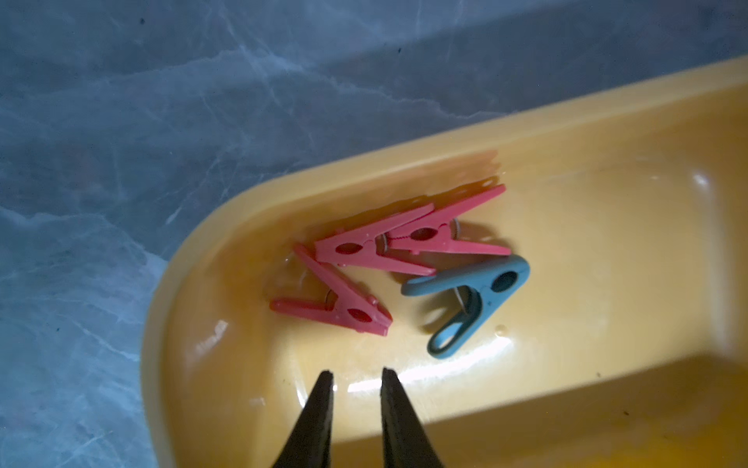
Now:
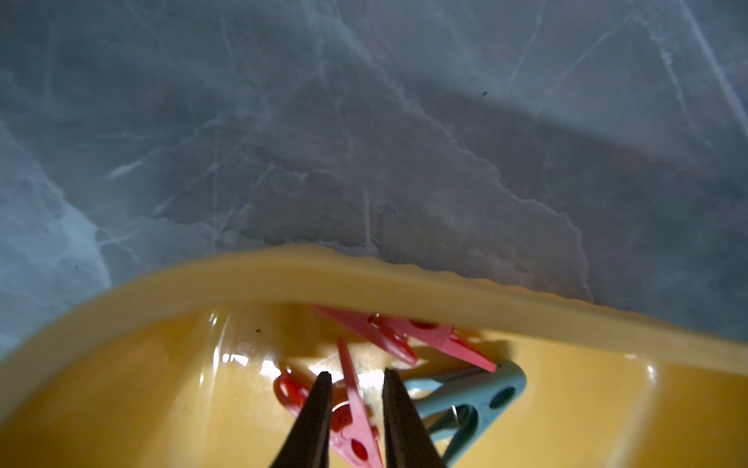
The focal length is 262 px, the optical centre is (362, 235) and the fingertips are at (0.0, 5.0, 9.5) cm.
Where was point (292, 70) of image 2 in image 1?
[254, 104]
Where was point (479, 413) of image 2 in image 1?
[482, 296]
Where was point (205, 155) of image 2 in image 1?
[217, 186]
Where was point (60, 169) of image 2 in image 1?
[138, 232]
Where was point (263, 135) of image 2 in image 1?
[249, 156]
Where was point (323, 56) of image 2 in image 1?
[271, 84]
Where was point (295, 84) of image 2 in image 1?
[259, 112]
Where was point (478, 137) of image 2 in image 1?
[407, 84]
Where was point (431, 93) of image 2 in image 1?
[356, 70]
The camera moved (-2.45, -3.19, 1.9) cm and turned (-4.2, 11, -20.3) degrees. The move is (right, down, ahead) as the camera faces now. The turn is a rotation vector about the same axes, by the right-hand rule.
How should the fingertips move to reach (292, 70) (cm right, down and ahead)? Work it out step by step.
Match in image 1: (254, 104)
Lens distortion: small
With the camera's turn undone = (254, 104) rotated by (4.2, -11, 20.3) degrees = (249, 23)
Parallax in y = 23 - 70 = -47 px
Pixels from centre = 23 - 235 = -212 px
Depth = (focal length · move down - pixels from centre · move ahead) / parallax = (262 · (-3.19) - (-212) · 1.9) / (-47) = (-835.78 - (-402.8)) / (-47) = -432.98 / (-47) = 9.2 cm
Right of the camera ≈ -2.4 cm
Down from the camera ≈ -5.4 cm
From the fingertips = (right, down, depth) - fingertips = (-2.4, -5.4, 9.2) - (0.0, 5.0, 9.5) = (-2.4, -10.4, -0.3) cm
Would the fingertips close on that exact spot? no
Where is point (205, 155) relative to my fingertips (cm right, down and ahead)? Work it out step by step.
Match in image 1: (217, 186)
Lens distortion: small
With the camera's turn undone = (217, 186) rotated by (4.2, -11, 20.3) degrees = (174, 93)
Parallax in y = 93 - 155 = -62 px
Pixels from centre = 93 - 235 = -142 px
Depth = (focal length · move down - pixels from centre · move ahead) / parallax = (262 · (-3.19) - (-142) · 1.9) / (-62) = (-835.78 - (-269.8)) / (-62) = -565.98 / (-62) = 9.1 cm
Right of the camera ≈ -5.5 cm
Down from the camera ≈ -2.6 cm
From the fingertips = (right, down, depth) - fingertips = (-5.5, -2.6, 9.1) - (0.0, 5.0, 9.5) = (-5.5, -7.6, -0.4) cm
Would the fingertips close on that exact spot? no
